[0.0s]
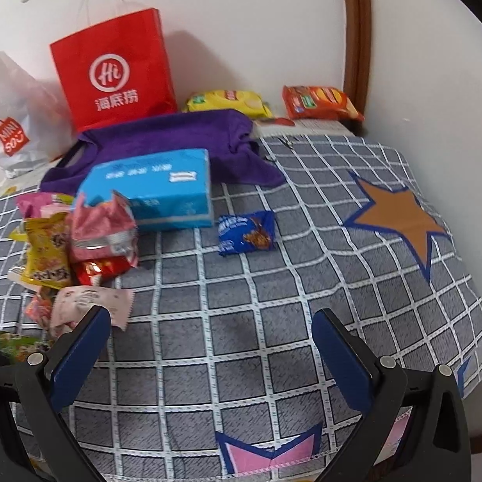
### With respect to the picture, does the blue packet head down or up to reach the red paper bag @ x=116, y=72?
up

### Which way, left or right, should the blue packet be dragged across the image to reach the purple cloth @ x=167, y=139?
left

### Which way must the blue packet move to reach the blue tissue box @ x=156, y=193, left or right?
left

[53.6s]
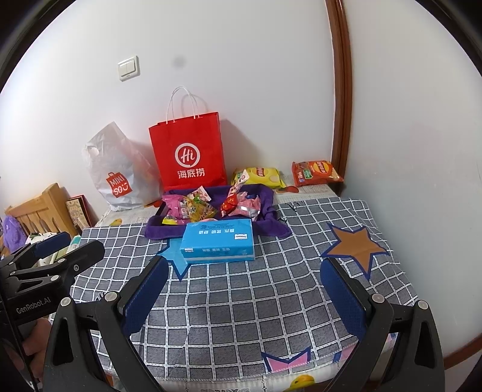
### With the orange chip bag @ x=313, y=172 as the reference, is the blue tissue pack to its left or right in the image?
left

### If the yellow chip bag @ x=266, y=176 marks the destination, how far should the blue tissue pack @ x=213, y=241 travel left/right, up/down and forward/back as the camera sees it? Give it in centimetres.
14.5 to the right; 18.0 up; 28.5 forward

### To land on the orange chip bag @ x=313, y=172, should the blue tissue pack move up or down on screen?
up

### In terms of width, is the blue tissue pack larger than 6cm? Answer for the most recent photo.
Yes

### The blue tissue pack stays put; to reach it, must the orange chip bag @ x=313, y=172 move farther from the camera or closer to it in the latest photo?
closer

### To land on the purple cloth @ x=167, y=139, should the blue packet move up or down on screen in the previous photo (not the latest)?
up

